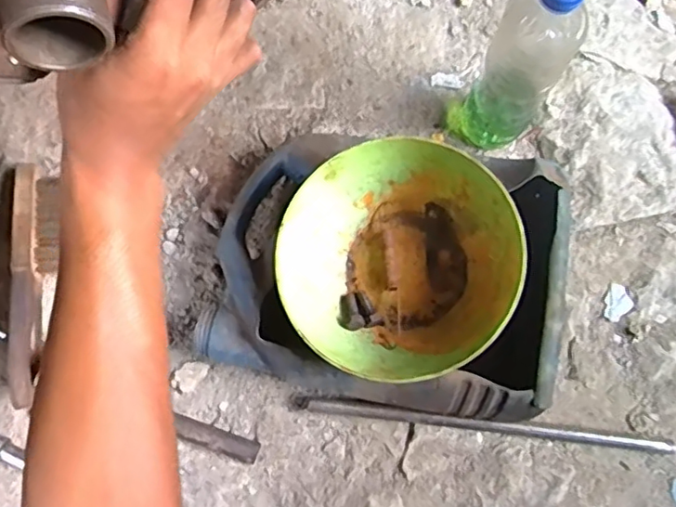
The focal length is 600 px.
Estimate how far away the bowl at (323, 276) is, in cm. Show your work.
Edges: (274, 260), (526, 260)
Actual size ≈ 20.9 cm
Size in pixels = 526 - 274 = 252 px
Depth = focal length · actual size / size in pixels = 600 · 20.9 / 252 = 49.8 cm
